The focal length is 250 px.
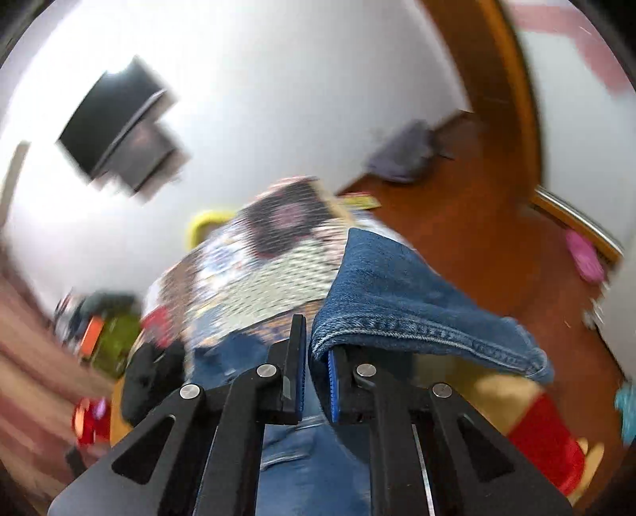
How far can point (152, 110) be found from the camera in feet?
3.172

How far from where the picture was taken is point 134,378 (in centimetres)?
49.7

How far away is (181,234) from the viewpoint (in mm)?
1455

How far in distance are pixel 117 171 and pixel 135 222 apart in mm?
381

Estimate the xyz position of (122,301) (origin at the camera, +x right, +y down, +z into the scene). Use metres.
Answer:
(-1.423, 0.289, 1.440)

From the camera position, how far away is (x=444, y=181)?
1.187 m

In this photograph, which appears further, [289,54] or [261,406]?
[289,54]

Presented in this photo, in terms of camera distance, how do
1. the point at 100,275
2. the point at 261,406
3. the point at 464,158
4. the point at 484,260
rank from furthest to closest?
the point at 100,275, the point at 464,158, the point at 484,260, the point at 261,406

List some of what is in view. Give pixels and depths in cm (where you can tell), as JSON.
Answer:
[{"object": "jeans", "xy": [402, 302]}, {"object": "patchwork bedspread", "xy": [258, 270], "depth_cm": 63.9}]

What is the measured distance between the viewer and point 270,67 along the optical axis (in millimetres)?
1037

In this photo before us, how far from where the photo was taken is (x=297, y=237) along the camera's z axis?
0.651 metres

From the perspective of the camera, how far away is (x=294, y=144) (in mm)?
1348

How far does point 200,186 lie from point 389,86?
1.382 m

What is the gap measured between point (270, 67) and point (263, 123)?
0.351m

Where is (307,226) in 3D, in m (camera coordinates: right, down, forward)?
(-0.007, -0.101, 0.659)

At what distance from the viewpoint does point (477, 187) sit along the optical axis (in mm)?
1022

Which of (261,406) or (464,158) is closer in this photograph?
(261,406)

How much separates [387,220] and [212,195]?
1040 mm
